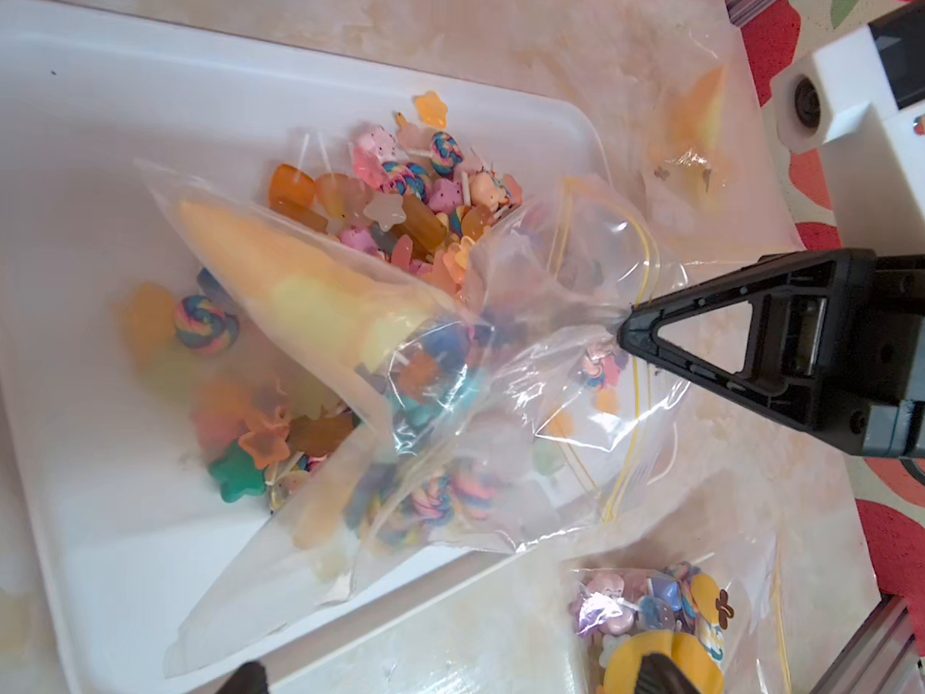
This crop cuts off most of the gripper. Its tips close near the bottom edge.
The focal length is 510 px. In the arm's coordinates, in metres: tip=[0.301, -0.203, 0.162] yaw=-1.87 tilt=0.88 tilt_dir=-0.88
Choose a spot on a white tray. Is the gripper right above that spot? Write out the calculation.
White tray: at (74, 92)
Spot straight below the gripper: (254, 596)
Gap right in the image ≈ -0.088 m
Gap up in the image ≈ 0.190 m
Image right, in the arm's axes = (cos(yaw), sin(yaw)) = (cos(-1.87), sin(-1.87)) = (-0.295, -0.956)
Image up, in the arm's axes = (-sin(yaw), cos(yaw)) = (0.956, -0.295)
Move = gap right × image right + gap up × image up = -0.088 × (-0.295, -0.956) + 0.190 × (0.956, -0.295) = (0.208, 0.028) m
Goal = tip + move = (0.301, -0.203) + (0.208, 0.028) = (0.509, -0.175) m
Length of the move = √(0.208² + 0.028²) = 0.210 m
Lined up (within 0.02 m)? 0.210 ≥ 0.02, so no
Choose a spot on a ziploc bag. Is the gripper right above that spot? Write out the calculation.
Ziploc bag: at (532, 399)
Spot straight below the gripper: (254, 596)
Gap right in the image ≈ 0.073 m
Gap up in the image ≈ 0.071 m
Image right, in the arm's axes = (cos(yaw), sin(yaw)) = (cos(-1.87), sin(-1.87)) = (-0.295, -0.956)
Image up, in the arm's axes = (-sin(yaw), cos(yaw)) = (0.956, -0.295)
Move = gap right × image right + gap up × image up = 0.073 × (-0.295, -0.956) + 0.071 × (0.956, -0.295) = (0.046, -0.091) m
Goal = tip + move = (0.301, -0.203) + (0.046, -0.091) = (0.347, -0.294) m
Length of the move = √(0.046² + (-0.091)²) = 0.102 m
Lined up (within 0.02 m)? 0.102 ≥ 0.02, so no
